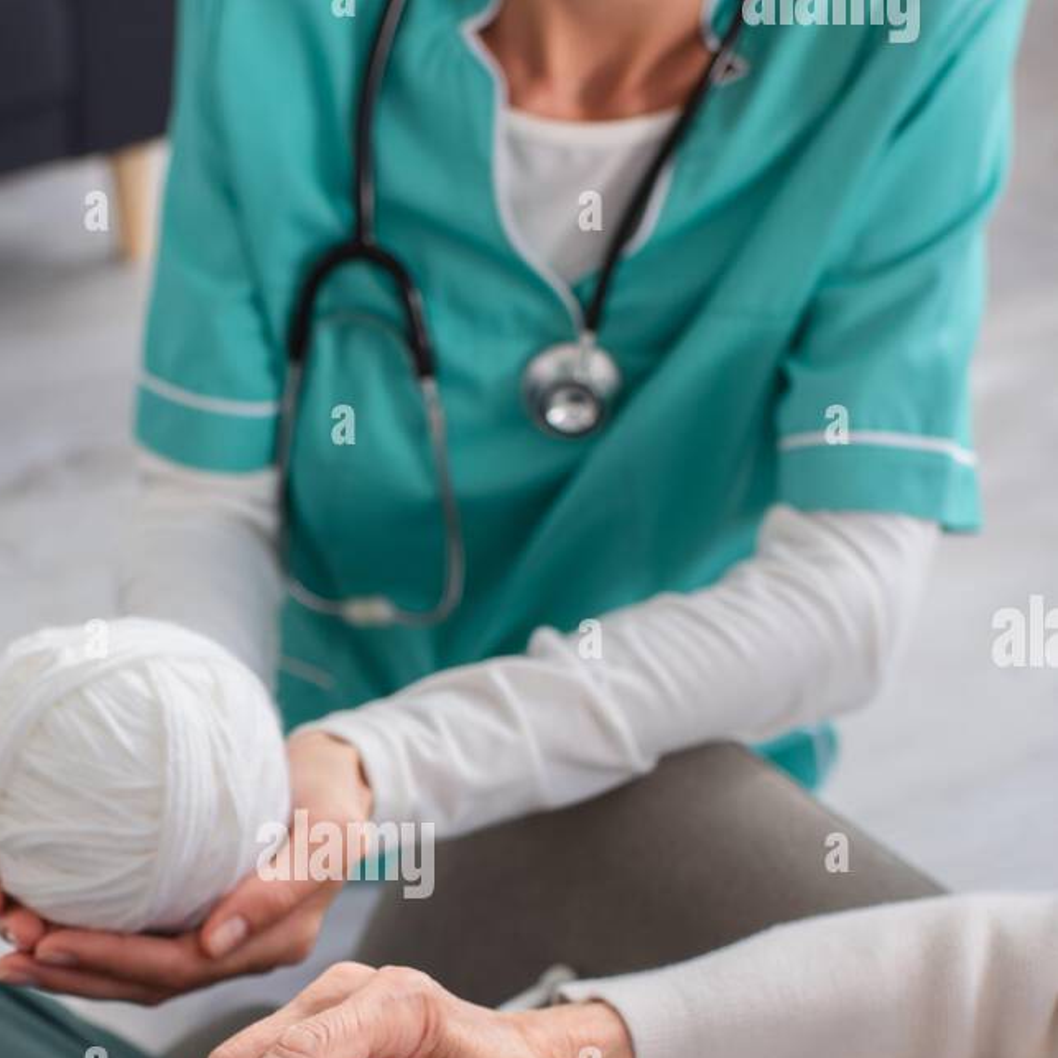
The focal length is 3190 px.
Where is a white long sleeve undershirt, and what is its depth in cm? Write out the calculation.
Pixel: (565, 683)
Opposite edges: (119, 607), (887, 662)
Size in the image = √((887 - 119)² + (662 - 607)²) = 770 px
Real size ≈ 34.6 cm
Distance from the camera = focal length × real size / size in the image = 3190 × 34.6 / 770 = 143.3 cm
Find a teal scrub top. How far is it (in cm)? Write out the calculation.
Pixel: (700, 305)
Opposite edges: (152, 333), (1001, 181)
Size in the image = √((1001 - 152)² + (333 - 181)²) = 862 px
Real size ≈ 39.6 cm
Distance from the camera = focal length × real size / size in the image = 3190 × 39.6 / 862 = 146.5 cm
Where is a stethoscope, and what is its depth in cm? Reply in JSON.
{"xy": [552, 375], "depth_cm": 147.9}
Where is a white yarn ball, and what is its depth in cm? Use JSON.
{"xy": [119, 772], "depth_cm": 127.9}
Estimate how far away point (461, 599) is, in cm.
161.3
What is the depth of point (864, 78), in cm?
138.9
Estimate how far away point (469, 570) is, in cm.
159.8
